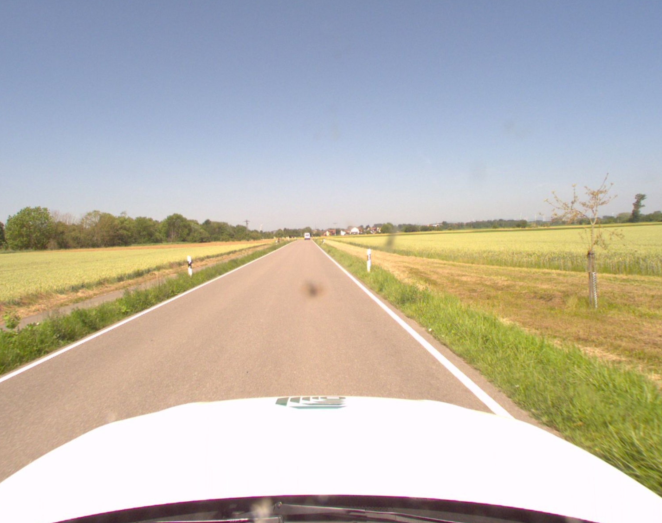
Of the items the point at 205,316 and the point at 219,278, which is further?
the point at 219,278

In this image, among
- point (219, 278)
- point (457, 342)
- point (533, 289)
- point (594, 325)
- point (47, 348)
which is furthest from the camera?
point (219, 278)

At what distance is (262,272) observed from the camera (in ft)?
65.2

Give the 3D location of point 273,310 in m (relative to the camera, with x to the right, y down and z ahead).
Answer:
(-1.22, 0.99, 8.93)

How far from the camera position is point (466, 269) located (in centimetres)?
2362

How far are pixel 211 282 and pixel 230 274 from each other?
3.68 metres

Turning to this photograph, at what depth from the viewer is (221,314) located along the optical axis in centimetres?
879

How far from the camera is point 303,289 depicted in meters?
12.5

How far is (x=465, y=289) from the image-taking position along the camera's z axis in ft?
54.2

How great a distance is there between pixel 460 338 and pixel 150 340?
4.72 metres

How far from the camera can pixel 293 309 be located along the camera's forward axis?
910 cm

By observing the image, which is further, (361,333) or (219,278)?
(219,278)

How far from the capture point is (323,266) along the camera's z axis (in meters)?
21.7

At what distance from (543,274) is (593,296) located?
808 centimetres

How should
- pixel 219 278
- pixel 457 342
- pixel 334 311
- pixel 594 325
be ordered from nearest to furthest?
pixel 457 342 < pixel 334 311 < pixel 594 325 < pixel 219 278

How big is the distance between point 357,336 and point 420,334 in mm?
962

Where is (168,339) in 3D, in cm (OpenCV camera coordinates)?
(-260, 122, 677)

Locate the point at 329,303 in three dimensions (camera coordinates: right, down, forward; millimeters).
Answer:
(-75, 920, 9760)

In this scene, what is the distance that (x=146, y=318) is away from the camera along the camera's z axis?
9.02 m

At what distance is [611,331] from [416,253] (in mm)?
26356

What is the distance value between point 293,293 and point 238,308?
2408mm

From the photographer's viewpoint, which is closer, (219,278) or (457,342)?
(457,342)

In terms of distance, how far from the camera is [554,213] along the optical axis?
11204mm
